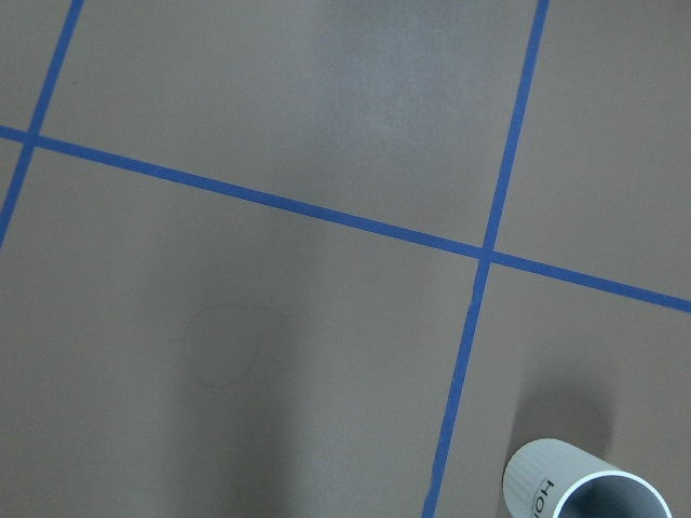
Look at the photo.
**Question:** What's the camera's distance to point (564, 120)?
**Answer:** 43.1 centimeters.

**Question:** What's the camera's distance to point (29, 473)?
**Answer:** 38.9 centimeters.

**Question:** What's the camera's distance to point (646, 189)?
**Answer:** 42.8 centimeters.

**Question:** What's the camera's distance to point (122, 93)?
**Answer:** 41.9 centimeters.

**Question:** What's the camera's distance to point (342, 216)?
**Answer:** 41.8 centimeters.

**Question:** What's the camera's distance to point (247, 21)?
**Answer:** 42.8 centimeters.

